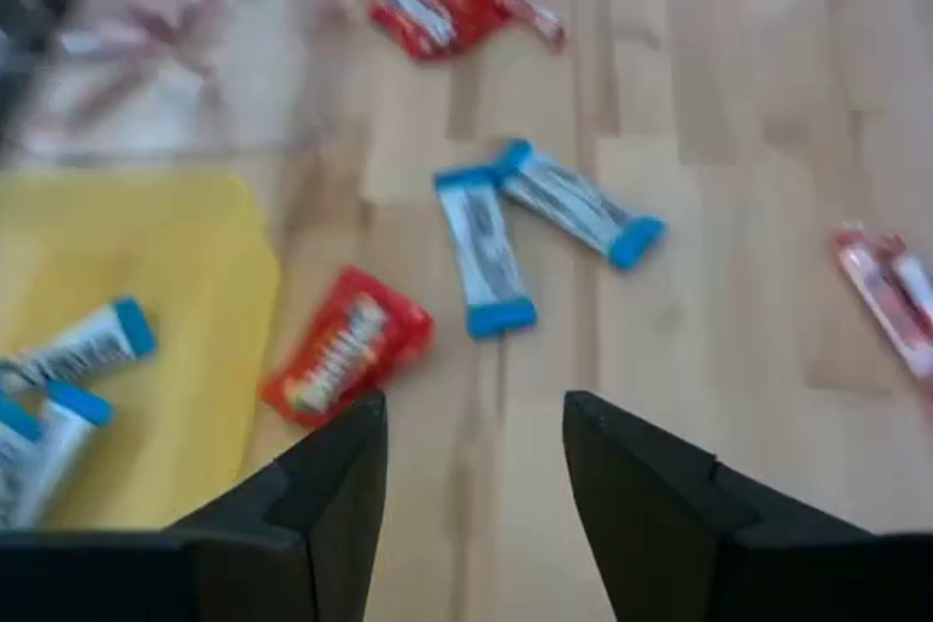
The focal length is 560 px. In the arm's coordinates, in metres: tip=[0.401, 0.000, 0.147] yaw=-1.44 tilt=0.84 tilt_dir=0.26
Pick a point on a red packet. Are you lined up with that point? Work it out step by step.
Red packet: at (370, 334)
Spot straight below the gripper: (500, 520)
Error right in the image: about -0.057 m
Error up in the image: about 0.083 m
Image right, in the arm's axes = (cos(yaw), sin(yaw)) = (cos(-1.44), sin(-1.44)) = (0.130, -0.991)
Image up, in the arm's axes = (-sin(yaw), cos(yaw)) = (0.991, 0.130)
Move = error right * image right + error up * image up = -0.057 * (0.130, -0.991) + 0.083 * (0.991, 0.130) = (0.075, 0.067) m
New position = tip + move = (0.401, 0.000) + (0.075, 0.067) = (0.476, 0.067) m
Distance to move = sqrt(0.075^2 + 0.067^2) = 0.101 m
Lined up (within 0.02 m)? 0.101 >= 0.02, so no
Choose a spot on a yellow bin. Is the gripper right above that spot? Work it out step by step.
Yellow bin: at (16, 247)
Spot straight below the gripper: (500, 520)
Error right in the image: about -0.272 m
Error up in the image: about 0.152 m
Image right, in the arm's axes = (cos(yaw), sin(yaw)) = (cos(-1.44), sin(-1.44)) = (0.130, -0.991)
Image up, in the arm's axes = (-sin(yaw), cos(yaw)) = (0.991, 0.130)
Move = error right * image right + error up * image up = -0.272 * (0.130, -0.991) + 0.152 * (0.991, 0.130) = (0.115, 0.289) m
New position = tip + move = (0.401, 0.000) + (0.115, 0.289) = (0.516, 0.289) m
Distance to move = sqrt(0.115^2 + 0.289^2) = 0.311 m
Lined up (within 0.02 m)? 0.311 >= 0.02, so no
